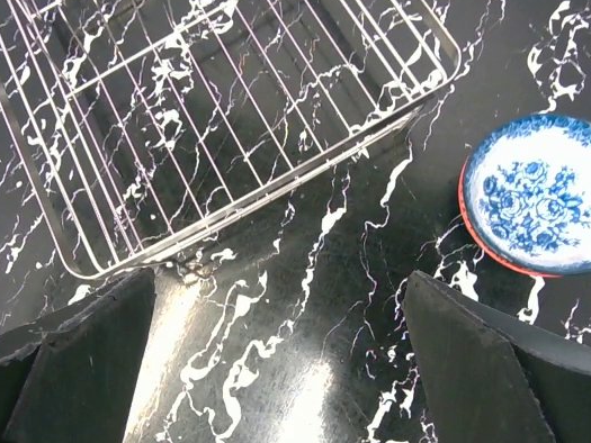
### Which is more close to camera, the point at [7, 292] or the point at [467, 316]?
the point at [467, 316]

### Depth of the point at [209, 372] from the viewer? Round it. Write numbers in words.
thirty-eight centimetres

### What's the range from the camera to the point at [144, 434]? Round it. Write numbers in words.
thirty-eight centimetres

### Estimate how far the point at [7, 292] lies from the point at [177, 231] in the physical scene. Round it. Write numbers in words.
eighteen centimetres

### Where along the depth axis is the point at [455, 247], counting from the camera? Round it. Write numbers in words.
thirty-eight centimetres

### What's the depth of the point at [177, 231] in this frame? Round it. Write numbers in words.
forty-one centimetres

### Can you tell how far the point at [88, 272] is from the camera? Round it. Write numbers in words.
forty-two centimetres

